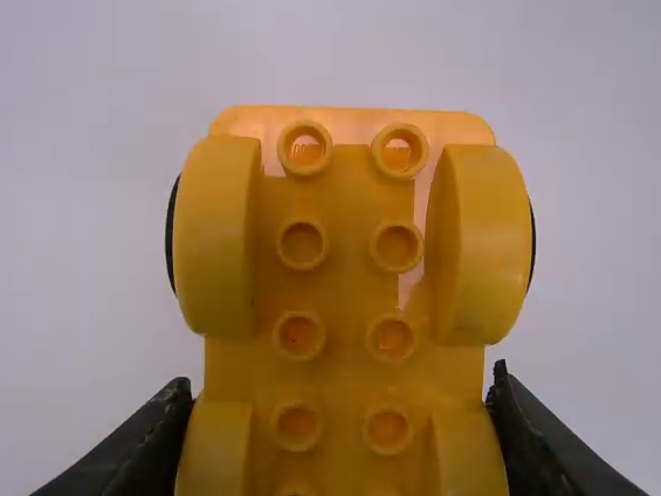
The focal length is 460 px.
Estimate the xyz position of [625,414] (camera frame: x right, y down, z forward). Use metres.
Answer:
(0.139, 0.078, 0.216)

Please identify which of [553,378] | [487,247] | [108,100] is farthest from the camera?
[108,100]

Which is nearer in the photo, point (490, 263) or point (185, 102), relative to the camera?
point (490, 263)

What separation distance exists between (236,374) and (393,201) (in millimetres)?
42

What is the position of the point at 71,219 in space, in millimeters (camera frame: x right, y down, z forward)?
(-139, -15, 241)

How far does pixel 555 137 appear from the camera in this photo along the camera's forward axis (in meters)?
0.219

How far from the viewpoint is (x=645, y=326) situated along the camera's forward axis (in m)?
0.216

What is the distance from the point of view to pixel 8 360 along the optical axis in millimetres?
243

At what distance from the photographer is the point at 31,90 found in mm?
243

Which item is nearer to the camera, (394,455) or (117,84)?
(394,455)

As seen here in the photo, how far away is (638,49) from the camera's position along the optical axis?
21.6cm

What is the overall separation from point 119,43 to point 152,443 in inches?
9.21

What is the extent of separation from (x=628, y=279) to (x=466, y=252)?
188 millimetres

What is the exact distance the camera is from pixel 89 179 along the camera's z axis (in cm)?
24.0

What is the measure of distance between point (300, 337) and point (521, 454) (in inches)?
1.63

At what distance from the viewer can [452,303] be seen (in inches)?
2.94

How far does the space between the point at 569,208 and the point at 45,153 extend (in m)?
0.272

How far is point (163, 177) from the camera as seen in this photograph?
0.236 meters

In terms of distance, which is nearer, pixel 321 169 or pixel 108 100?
pixel 321 169

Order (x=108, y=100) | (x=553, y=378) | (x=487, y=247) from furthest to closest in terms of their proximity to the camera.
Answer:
1. (x=108, y=100)
2. (x=553, y=378)
3. (x=487, y=247)

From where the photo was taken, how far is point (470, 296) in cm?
7.3

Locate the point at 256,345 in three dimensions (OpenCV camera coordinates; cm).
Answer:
(-1.3, 1.8, 8.3)

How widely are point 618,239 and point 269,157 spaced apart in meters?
0.200
